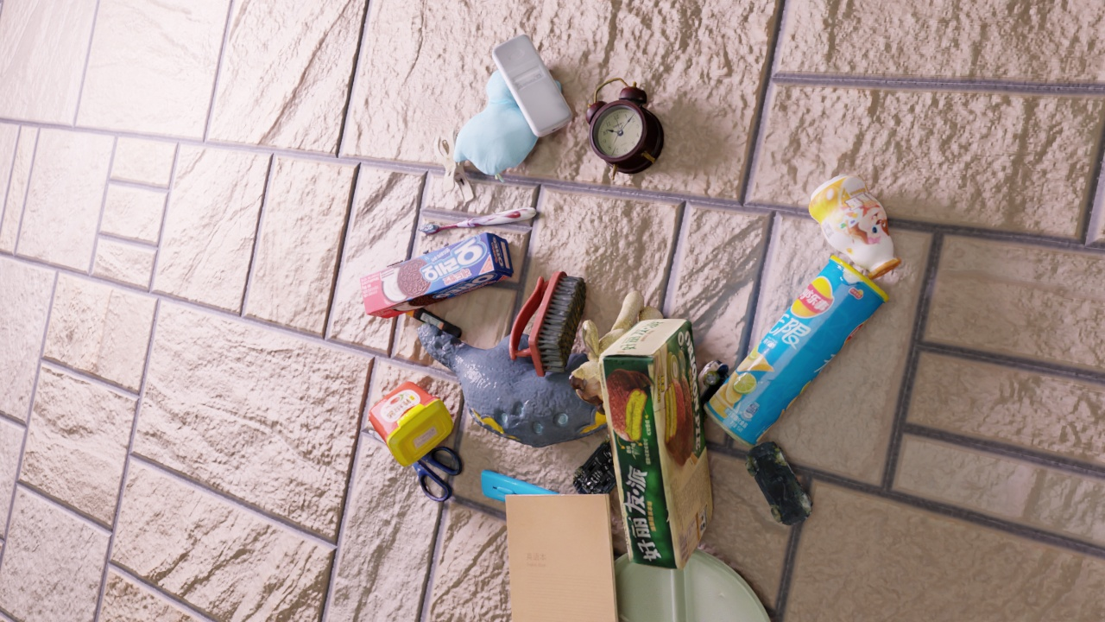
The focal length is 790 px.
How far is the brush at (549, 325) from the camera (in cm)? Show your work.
Edges: (569, 275), (537, 375)
True size across the line of sight ~ 12.7 cm
Apparent size = sqrt((569 - 537)**2 + (375 - 275)**2) = 105 px
Distance from the camera = focal length * true size / apparent size = 790 * 12.7 / 105 = 95.6 cm
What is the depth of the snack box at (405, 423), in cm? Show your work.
Edges: (384, 442), (442, 401)
True size across the line of sight ~ 9.5 cm
Apparent size = sqrt((442 - 384)**2 + (442 - 401)**2) = 71 px
Distance from the camera = focal length * true size / apparent size = 790 * 9.5 / 71 = 105.7 cm
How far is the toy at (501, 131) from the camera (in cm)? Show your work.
Edges: (502, 75), (453, 160)
True size across the line of sight ~ 13.0 cm
Apparent size = sqrt((502 - 453)**2 + (160 - 75)**2) = 98 px
Distance from the camera = focal length * true size / apparent size = 790 * 13.0 / 98 = 104.8 cm
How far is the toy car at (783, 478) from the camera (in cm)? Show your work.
Edges: (757, 444), (800, 522)
True size across the line of sight ~ 9.5 cm
Apparent size = sqrt((800 - 757)**2 + (522 - 444)**2) = 89 px
Distance from the camera = focal length * true size / apparent size = 790 * 9.5 / 89 = 84.3 cm
